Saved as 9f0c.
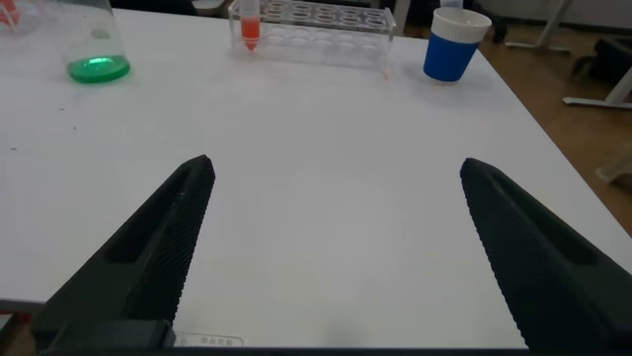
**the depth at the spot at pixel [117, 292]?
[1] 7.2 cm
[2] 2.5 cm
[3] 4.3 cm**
1

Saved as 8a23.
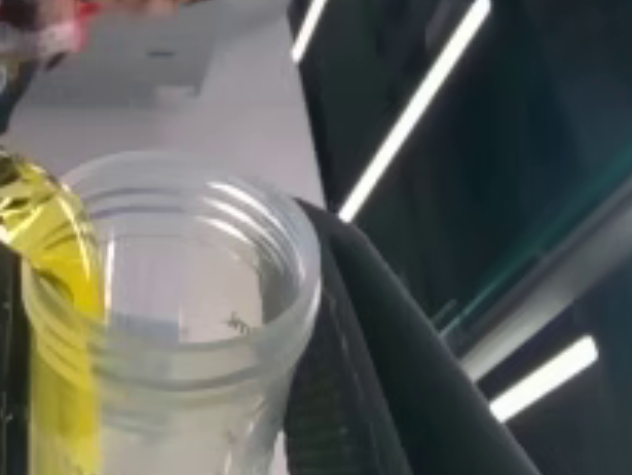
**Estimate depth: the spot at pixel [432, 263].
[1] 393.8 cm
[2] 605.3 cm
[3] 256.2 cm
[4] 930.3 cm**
2

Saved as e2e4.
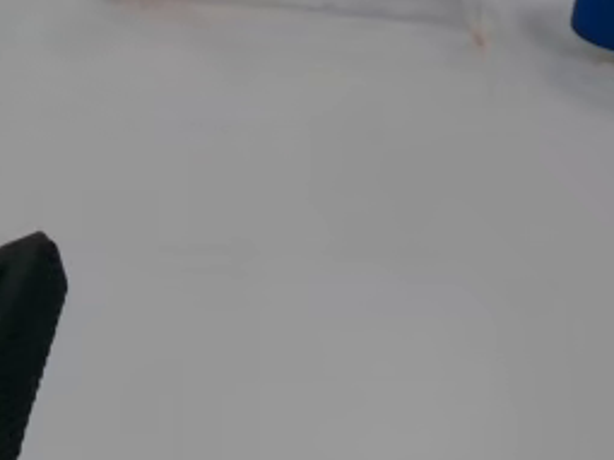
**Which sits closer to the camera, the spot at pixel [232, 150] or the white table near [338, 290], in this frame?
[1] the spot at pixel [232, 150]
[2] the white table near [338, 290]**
2

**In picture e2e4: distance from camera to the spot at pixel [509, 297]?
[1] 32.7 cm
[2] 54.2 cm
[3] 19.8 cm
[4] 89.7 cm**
1

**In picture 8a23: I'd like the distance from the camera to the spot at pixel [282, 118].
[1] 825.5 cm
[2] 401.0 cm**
2

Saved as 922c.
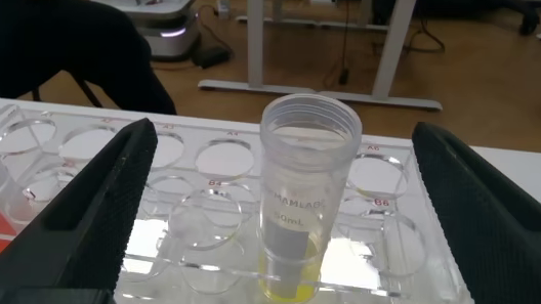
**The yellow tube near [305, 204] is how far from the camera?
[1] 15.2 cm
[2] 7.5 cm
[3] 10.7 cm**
3

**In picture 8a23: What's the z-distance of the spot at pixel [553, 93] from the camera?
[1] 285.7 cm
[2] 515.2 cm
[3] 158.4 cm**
2

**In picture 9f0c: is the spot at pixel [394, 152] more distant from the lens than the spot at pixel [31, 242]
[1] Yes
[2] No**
1

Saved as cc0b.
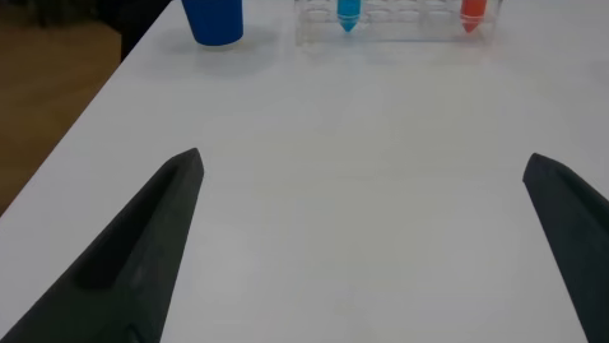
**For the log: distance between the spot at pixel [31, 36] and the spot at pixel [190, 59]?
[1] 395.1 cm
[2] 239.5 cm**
2

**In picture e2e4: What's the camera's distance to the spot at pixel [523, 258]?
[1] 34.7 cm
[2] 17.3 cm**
1

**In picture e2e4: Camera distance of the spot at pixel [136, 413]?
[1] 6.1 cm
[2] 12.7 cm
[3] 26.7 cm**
3

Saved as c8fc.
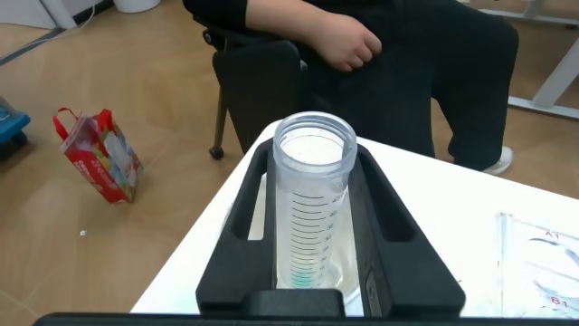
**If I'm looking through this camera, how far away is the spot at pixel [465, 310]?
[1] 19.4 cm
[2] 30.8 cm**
1

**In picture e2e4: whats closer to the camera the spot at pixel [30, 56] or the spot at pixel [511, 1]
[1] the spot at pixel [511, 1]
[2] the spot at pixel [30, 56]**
2

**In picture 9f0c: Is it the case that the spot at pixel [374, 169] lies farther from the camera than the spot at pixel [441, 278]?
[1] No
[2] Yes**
2

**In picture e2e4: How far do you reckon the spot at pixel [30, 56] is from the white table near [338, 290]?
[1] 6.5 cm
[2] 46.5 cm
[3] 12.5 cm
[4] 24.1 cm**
4

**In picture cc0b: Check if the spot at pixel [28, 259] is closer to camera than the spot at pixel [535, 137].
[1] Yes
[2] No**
1

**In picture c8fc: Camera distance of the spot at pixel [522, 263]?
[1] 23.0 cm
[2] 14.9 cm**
2

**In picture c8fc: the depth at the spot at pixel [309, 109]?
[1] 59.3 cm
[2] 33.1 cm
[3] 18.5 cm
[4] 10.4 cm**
1

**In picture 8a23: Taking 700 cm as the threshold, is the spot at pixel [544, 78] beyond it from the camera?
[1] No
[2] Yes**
1

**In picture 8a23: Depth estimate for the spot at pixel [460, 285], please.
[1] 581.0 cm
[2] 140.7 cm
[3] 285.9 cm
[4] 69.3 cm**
1

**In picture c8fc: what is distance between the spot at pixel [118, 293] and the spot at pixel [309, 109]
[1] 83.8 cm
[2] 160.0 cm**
1

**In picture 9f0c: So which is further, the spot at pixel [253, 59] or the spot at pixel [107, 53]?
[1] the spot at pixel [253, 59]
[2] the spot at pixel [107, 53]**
1

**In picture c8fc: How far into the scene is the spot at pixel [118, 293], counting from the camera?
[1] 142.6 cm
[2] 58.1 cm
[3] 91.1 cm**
3

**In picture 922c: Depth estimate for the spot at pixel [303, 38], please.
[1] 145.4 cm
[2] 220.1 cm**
2

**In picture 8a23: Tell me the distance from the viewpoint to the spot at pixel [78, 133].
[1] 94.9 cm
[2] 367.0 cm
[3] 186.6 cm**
2

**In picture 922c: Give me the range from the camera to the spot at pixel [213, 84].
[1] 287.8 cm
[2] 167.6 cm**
2

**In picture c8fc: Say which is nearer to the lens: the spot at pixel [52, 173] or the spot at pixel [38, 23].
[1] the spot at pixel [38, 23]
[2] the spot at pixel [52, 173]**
2

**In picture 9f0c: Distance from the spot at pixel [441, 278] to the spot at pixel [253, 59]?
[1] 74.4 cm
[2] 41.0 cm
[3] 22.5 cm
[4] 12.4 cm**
2

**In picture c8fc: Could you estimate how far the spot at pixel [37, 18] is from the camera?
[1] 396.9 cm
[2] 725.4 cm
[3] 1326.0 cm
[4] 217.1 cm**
4

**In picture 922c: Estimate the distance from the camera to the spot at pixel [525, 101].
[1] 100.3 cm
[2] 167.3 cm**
2

